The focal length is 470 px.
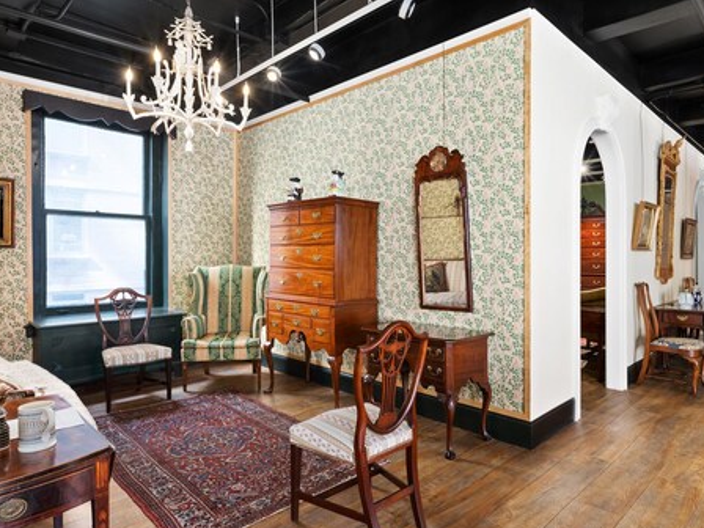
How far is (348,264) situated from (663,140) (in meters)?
4.88

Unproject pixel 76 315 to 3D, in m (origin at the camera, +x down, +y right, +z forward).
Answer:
(0.56, -3.04, 5.20)

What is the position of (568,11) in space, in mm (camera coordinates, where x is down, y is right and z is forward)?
(-2153, 1840, 4029)

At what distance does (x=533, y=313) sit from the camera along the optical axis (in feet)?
11.8

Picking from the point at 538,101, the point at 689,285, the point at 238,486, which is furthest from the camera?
the point at 689,285

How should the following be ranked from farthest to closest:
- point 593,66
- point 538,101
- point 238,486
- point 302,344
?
point 302,344
point 593,66
point 538,101
point 238,486

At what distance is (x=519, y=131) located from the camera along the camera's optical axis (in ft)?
11.8

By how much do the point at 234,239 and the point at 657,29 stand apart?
214 inches

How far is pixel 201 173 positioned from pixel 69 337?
252 cm

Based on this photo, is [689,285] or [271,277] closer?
[271,277]

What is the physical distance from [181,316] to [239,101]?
9.53 feet

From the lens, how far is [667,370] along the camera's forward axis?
19.3 ft

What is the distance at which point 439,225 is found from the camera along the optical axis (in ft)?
13.5

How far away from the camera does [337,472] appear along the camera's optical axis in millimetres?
3177

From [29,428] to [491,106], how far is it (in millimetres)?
3575

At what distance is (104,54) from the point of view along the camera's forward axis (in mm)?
5043

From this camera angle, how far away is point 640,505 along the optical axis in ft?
8.98

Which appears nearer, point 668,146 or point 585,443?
point 585,443

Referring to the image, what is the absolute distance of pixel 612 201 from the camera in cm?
513

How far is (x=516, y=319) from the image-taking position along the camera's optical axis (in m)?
3.65

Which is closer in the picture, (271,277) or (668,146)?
(271,277)

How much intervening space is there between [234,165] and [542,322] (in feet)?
14.9

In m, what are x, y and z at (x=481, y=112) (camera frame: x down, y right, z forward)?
(-1.23, 1.05, 3.82)
